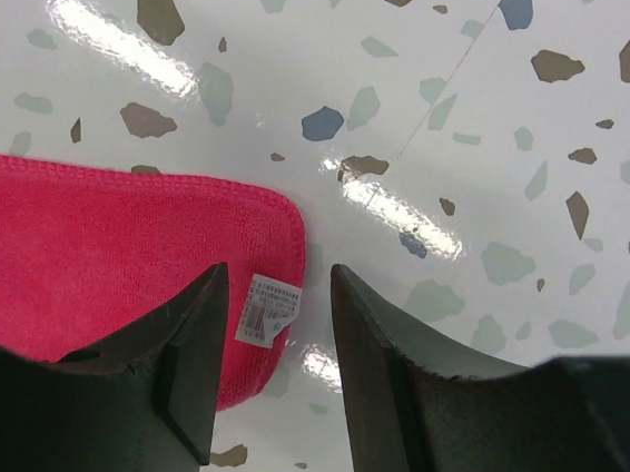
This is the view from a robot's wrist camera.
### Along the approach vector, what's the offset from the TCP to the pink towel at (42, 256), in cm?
1.6 cm

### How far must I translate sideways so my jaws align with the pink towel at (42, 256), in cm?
9.2 cm to the left

